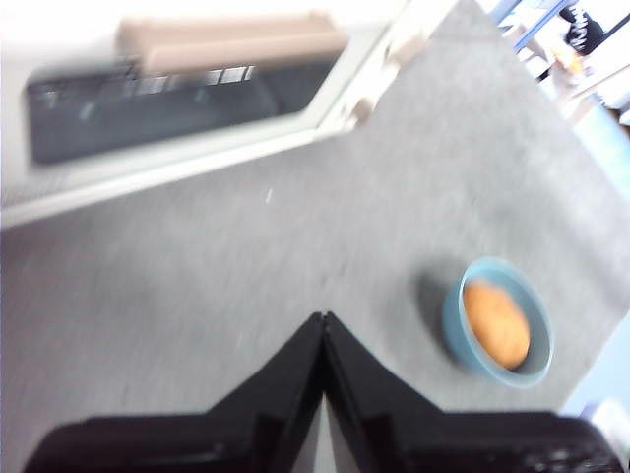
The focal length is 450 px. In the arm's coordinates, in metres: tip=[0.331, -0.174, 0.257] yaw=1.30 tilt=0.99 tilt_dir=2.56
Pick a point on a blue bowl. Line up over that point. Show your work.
Blue bowl: pixel (497, 271)
Spot straight below the gripper: (175, 451)
Offset right in the image ≈ 0.293 m
Offset up in the image ≈ 0.180 m
Image right, in the arm's axes = (cos(yaw), sin(yaw)) = (cos(1.30), sin(1.30)) = (0.267, 0.964)
Image up, in the arm's axes = (-sin(yaw), cos(yaw)) = (-0.964, 0.267)
Move = offset right × image right + offset up × image up = 0.293 × (0.267, 0.964) + 0.180 × (-0.964, 0.267) = (-0.095, 0.331) m
Goal = tip + move = (0.331, -0.174) + (-0.095, 0.331) = (0.236, 0.157) m
Length of the move = √((-0.095)² + 0.331²) = 0.344 m
Lined up to begin with (within 0.02 m)? 0.344 ≥ 0.02, so no
